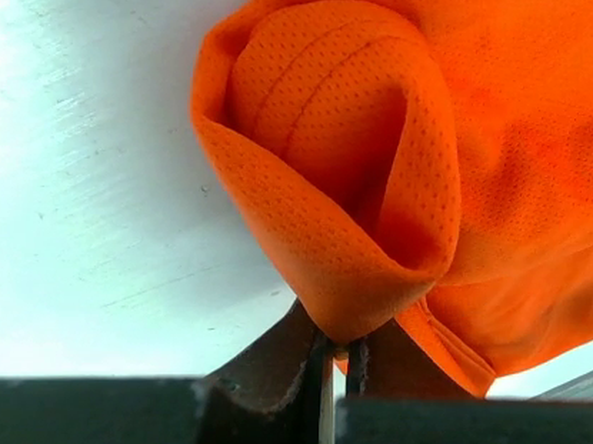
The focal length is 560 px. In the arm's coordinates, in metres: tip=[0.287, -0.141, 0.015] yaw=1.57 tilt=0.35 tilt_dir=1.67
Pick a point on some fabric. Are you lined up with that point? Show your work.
Fabric: pixel (516, 127)
Spot straight below the gripper: (342, 260)
Error right in the picture ~ 0.041 m
Error up in the picture ~ 0.042 m
Picture right, in the arm's axes = (cos(yaw), sin(yaw)) = (cos(1.57), sin(1.57)) = (0.001, 1.000)
Picture up, in the arm's axes = (-sin(yaw), cos(yaw)) = (-1.000, 0.001)
Move = error right * picture right + error up * picture up = 0.041 * (0.001, 1.000) + 0.042 * (-1.000, 0.001) = (-0.042, 0.041) m
Target = tip + move = (0.287, -0.141) + (-0.042, 0.041) = (0.245, -0.100) m
Distance to move = sqrt((-0.042)**2 + 0.041**2) = 0.059 m
Lined up (within 0.02 m)? 0.059 >= 0.02, so no
